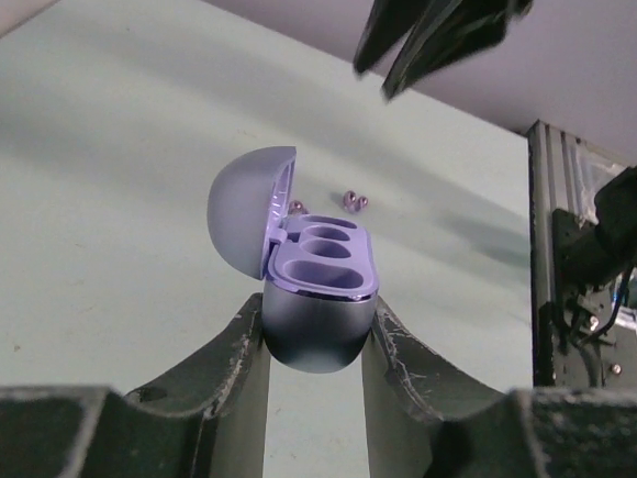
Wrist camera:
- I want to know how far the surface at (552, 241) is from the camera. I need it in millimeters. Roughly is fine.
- roughly 610 millimetres
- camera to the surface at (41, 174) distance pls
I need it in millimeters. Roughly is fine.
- roughly 472 millimetres
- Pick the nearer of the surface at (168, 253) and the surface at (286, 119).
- the surface at (168, 253)
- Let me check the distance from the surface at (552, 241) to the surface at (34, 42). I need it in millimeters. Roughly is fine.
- roughly 697 millimetres
